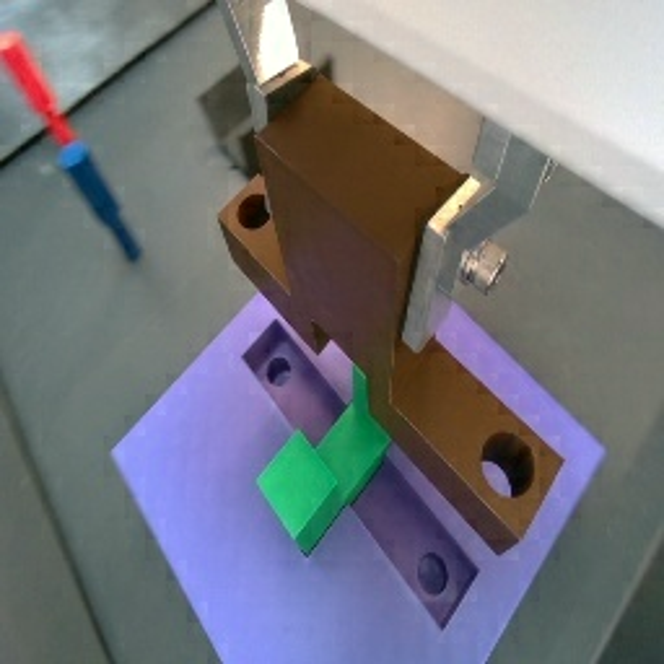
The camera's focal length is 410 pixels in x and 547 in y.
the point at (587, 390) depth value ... 32.0 centimeters
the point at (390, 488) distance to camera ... 27.4 centimeters
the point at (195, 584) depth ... 24.3 centimeters
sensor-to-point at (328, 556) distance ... 24.3 centimeters
